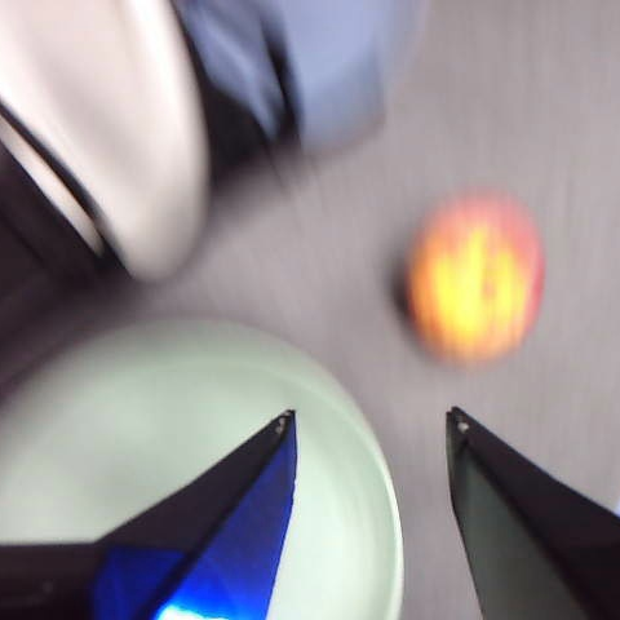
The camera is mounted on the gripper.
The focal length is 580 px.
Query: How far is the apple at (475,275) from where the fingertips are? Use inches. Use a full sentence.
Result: The gap between the jaw tips and the apple at (475,275) is about 7.9 in.
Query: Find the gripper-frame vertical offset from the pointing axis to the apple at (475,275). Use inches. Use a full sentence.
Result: The TCP, moving up or down in the gripper's frame to center on the apple at (475,275), needs to go 0.9 in down.
